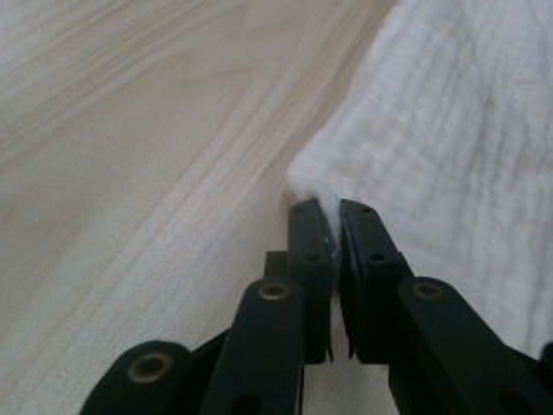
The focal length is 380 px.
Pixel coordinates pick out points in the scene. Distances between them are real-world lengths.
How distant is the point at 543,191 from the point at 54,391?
183 mm

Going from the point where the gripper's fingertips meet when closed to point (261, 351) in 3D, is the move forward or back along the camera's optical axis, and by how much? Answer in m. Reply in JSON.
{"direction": "back", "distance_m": 0.056}

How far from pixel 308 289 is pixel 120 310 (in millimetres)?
54

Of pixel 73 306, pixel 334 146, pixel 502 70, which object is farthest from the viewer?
pixel 502 70

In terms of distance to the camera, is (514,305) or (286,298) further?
(514,305)

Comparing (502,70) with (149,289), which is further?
(502,70)

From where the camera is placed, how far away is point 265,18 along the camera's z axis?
15.8 cm

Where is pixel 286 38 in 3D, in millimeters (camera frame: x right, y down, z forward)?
(4, -70, 155)

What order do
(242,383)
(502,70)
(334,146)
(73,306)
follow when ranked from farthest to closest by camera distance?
(502,70), (334,146), (73,306), (242,383)

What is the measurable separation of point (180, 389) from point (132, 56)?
0.12 m

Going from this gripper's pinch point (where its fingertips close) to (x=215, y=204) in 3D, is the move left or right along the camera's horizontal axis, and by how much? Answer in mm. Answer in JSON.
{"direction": "left", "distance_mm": 34}

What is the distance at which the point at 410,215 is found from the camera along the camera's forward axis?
0.372 feet

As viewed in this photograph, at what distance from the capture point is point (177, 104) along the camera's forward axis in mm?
130

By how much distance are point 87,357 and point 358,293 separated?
0.223ft

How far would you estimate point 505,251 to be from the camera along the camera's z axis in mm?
122

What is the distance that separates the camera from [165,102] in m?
0.13

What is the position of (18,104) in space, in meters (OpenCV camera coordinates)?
(-0.079, -0.031, 0.118)

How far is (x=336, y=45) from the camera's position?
0.16m

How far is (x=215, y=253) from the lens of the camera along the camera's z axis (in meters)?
0.11

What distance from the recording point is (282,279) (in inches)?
2.92

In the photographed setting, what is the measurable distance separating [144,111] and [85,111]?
0.02m

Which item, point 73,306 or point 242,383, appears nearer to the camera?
point 242,383

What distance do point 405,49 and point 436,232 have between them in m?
0.09

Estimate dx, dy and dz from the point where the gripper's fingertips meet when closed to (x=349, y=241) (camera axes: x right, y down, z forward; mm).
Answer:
(1, 0, -30)

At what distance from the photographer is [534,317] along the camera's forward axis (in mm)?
107

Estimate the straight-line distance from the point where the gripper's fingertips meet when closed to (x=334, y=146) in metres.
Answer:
0.03

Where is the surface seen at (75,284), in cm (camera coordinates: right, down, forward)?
(-5.2, 2.0, 9.9)
